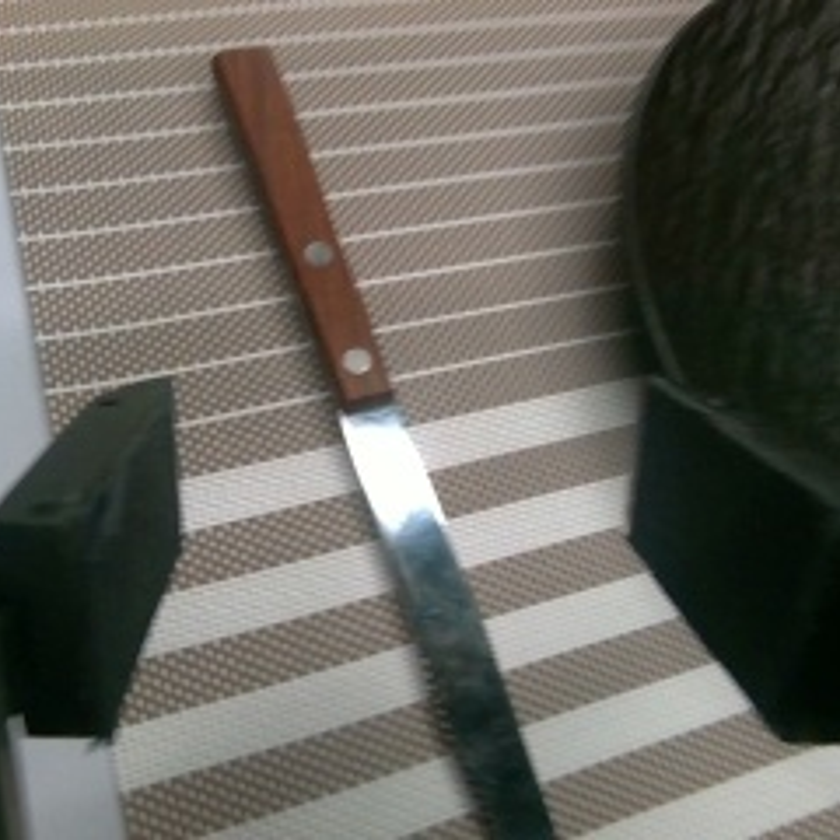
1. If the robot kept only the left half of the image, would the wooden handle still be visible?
yes
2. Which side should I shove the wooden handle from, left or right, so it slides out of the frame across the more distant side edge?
left
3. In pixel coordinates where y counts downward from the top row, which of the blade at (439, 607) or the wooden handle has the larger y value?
the blade
